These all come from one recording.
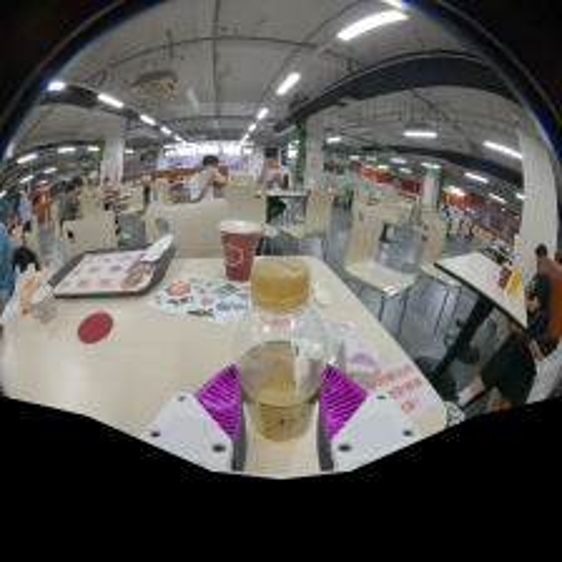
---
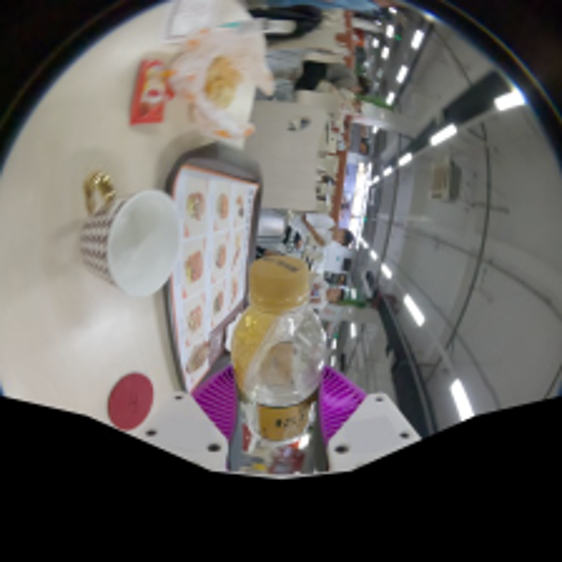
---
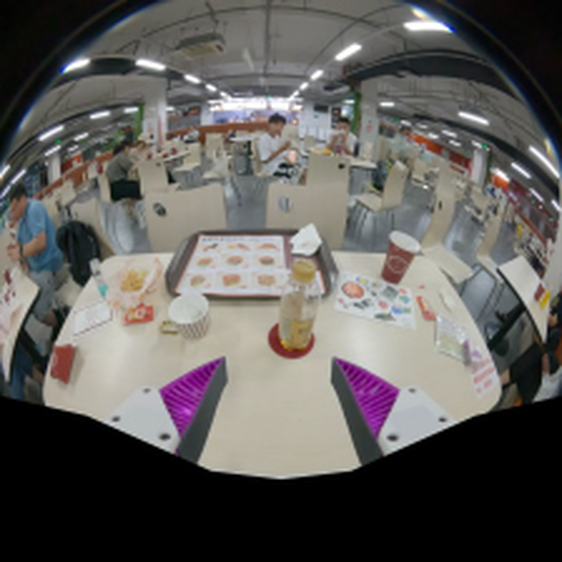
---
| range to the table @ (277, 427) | 28.5 cm |
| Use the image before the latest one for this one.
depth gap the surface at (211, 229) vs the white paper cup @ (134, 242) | 18.2 cm |
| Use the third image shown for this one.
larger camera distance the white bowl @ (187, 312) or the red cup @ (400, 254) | the red cup |
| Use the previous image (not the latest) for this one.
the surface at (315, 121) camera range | 51.4 cm |
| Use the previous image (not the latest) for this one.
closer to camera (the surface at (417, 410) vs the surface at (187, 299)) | the surface at (187, 299) |
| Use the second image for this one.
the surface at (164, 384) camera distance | 26.3 cm |
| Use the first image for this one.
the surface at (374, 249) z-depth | 152.4 cm |
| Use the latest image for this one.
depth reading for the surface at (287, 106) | 558.4 cm |
